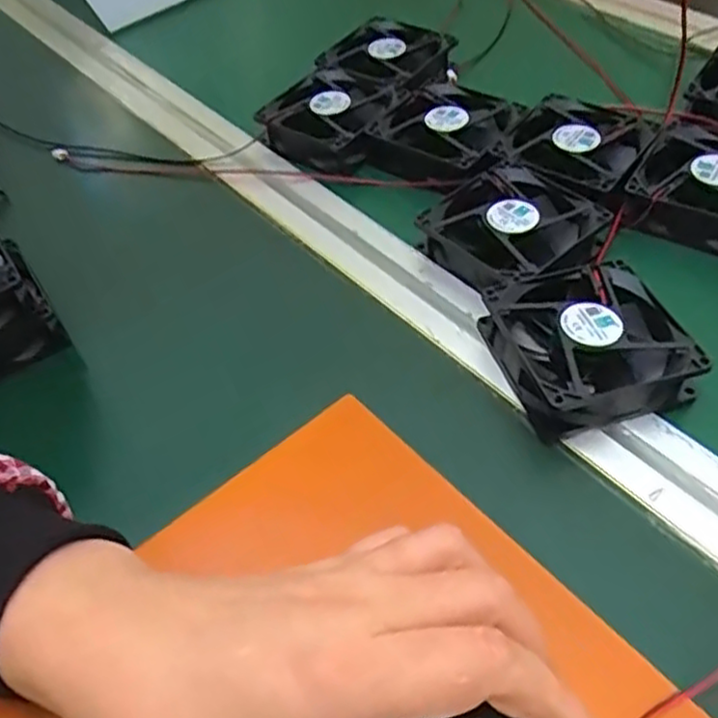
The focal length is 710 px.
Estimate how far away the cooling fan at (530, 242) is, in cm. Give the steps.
Endpoints: (426, 255), (604, 207)
Real size ≈ 10.4 cm
Size in pixels = √((604 - 426)² + (255 - 207)²) = 184 px
Distance from the camera = focal length × real size / size in pixels = 710 × 10.4 / 184 = 40.1 cm
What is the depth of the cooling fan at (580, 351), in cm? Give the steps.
Endpoints: (483, 296), (711, 367)
Real size ≈ 11.5 cm
Size in pixels = √((711 - 483)² + (367 - 296)²) = 239 px
Distance from the camera = focal length × real size / size in pixels = 710 × 11.5 / 239 = 34.2 cm
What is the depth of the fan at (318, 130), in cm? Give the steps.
Endpoints: (261, 107), (364, 157)
Real size ≈ 8.0 cm
Size in pixels = √((364 - 261)² + (157 - 107)²) = 114 px
Distance from the camera = focal length × real size / size in pixels = 710 × 8.0 / 114 = 49.8 cm
